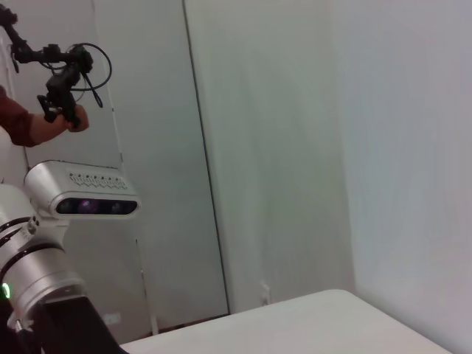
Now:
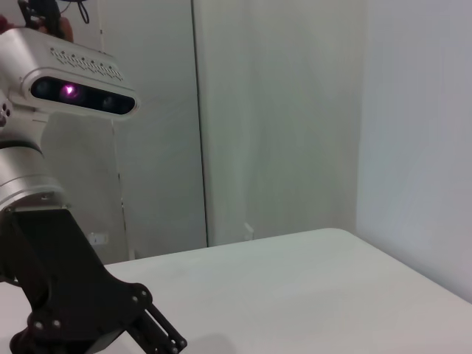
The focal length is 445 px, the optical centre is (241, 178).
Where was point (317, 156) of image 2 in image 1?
[320, 215]
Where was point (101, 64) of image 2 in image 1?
[109, 178]
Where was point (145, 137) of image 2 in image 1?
[160, 204]
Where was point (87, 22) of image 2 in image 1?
[101, 106]
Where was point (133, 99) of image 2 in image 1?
[135, 202]
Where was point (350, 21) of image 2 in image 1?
[334, 93]
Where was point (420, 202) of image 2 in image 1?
[406, 263]
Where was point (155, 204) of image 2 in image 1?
[174, 268]
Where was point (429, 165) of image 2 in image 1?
[408, 230]
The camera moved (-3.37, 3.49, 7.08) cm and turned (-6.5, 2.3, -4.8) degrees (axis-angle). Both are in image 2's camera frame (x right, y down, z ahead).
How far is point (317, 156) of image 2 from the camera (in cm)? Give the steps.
Same point in image 1: (320, 215)
Lens distortion: small
With the camera's turn undone = (320, 215) rotated by (6.5, -2.3, 4.8) degrees = (300, 170)
Parallax in x = 300 − 317 = -17 px
Pixels from centre = 300 − 241 = 59 px
Depth = (focal length × move right − pixels from centre × move ahead) / parallax = (445 × (-3.37) − 59 × 7.08) / (-17) = (-1499.65 − 417.72) / (-17) = -1917.37 / (-17) = 112.8 cm
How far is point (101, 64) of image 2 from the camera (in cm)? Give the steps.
Same point in image 1: (109, 178)
Lens distortion: small
With the camera's turn undone = (109, 178) rotated by (6.5, -2.3, 4.8) degrees = (91, 115)
Parallax in y = 115 − 64 = 51 px
Pixels from centre = 115 − 178 = -63 px
Depth = (focal length × move down − pixels from centre × move ahead) / parallax = (445 × 3.49 − (-63) × 7.08) / 51 = (1553.05 − (-446.04)) / 51 = 1999.09 / 51 = 39.2 cm
